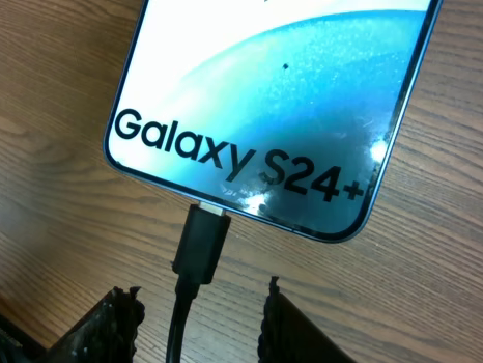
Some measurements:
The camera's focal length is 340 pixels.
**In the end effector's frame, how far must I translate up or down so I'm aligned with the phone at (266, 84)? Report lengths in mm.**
59mm up

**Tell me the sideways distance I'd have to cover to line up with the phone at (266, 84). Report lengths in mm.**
16mm right

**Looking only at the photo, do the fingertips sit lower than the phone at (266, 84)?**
yes

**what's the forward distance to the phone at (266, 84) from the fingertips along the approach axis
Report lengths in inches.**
approx. 0.7in

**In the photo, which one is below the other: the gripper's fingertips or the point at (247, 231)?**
the gripper's fingertips

